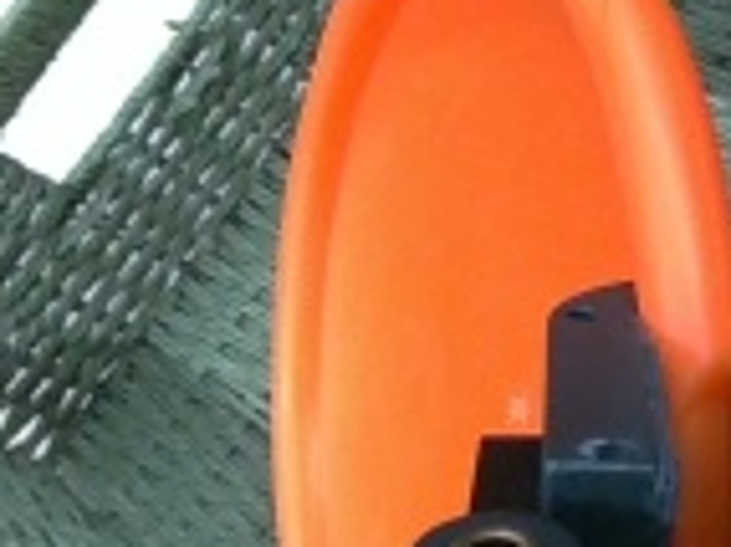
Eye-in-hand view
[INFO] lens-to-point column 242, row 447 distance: 37.4 centimetres
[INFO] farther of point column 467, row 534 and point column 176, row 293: Point column 176, row 293
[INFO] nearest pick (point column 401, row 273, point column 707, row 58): Point column 401, row 273
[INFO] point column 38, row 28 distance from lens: 33.6 centimetres
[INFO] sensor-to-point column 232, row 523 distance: 36.4 centimetres
